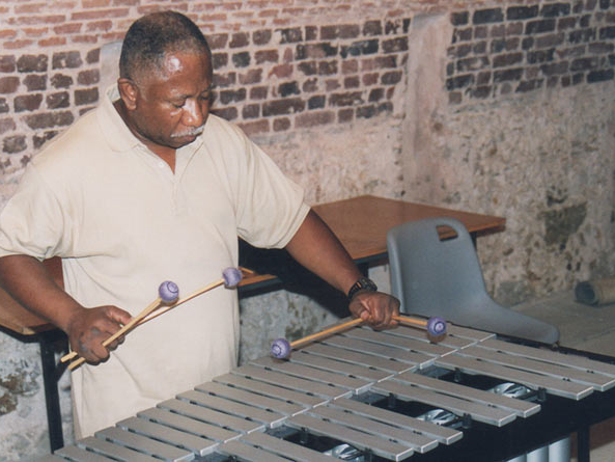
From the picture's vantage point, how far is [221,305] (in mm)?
2783

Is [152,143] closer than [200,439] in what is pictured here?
No

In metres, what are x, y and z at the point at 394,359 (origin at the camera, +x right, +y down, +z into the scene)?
(0.23, 0.34, 2.74)

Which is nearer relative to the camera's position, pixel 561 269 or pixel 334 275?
pixel 334 275

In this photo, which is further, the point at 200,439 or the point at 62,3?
the point at 62,3

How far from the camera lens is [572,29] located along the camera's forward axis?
5790 mm

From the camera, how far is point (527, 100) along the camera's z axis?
5.72 m

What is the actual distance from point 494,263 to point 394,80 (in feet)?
3.98

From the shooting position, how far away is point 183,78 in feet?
8.21

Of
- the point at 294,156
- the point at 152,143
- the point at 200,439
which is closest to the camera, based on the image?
the point at 200,439

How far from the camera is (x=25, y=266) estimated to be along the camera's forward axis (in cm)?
255

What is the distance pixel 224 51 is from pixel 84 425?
2210mm

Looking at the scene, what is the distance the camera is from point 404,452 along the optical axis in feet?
7.23

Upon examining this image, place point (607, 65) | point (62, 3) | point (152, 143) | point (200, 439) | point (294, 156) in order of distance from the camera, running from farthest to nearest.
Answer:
1. point (607, 65)
2. point (294, 156)
3. point (62, 3)
4. point (152, 143)
5. point (200, 439)

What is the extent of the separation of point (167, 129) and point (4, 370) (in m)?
2.00

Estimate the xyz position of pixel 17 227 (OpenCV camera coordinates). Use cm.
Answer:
(-71, -1, 255)

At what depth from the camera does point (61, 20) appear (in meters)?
4.02

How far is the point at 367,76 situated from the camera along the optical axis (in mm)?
5077

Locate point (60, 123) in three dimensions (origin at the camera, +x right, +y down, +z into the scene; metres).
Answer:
(-0.97, -0.42, 4.12)

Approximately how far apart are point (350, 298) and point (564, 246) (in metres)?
3.53

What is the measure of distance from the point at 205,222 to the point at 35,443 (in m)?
2.02

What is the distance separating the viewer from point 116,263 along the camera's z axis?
2633mm

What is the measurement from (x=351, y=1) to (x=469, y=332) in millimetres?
2409
